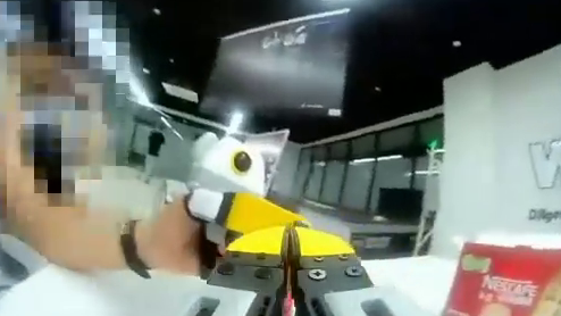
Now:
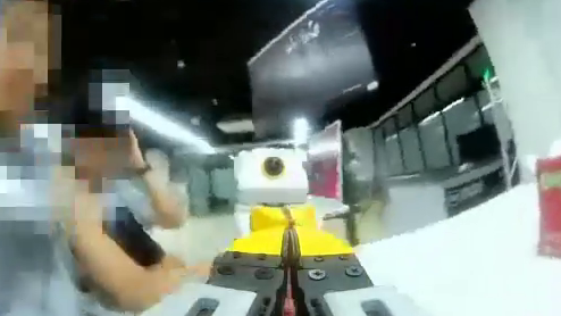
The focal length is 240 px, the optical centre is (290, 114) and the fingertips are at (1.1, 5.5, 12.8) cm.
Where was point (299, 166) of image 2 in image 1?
[261, 169]
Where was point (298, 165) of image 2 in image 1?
[260, 167]
